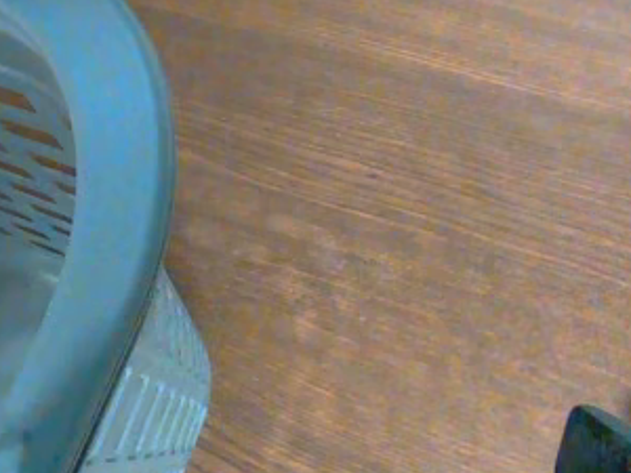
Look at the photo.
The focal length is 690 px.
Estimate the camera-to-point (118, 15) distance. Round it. 14 cm
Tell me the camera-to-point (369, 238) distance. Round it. 41 cm
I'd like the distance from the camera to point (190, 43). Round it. 46 cm
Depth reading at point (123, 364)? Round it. 12 cm
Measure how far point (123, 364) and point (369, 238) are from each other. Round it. 30 cm
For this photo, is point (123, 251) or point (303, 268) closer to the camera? point (123, 251)
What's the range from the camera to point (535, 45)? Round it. 44 cm
